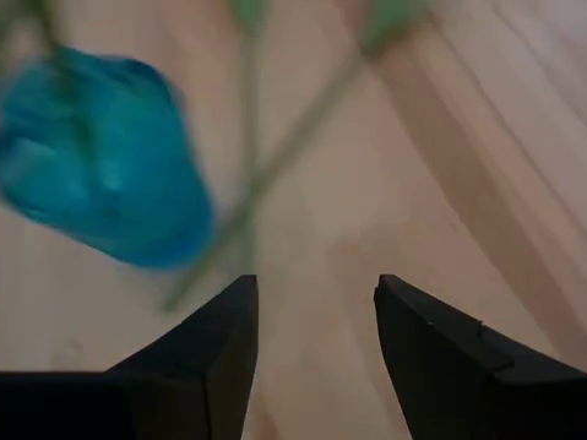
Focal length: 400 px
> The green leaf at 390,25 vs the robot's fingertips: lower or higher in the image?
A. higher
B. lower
A
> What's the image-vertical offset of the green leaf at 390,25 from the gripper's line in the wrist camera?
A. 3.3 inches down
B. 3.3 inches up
B
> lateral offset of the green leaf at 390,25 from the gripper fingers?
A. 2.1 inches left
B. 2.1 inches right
B
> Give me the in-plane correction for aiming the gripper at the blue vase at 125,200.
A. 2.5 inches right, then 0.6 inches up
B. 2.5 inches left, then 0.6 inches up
B
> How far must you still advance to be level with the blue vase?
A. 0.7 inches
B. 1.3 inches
B
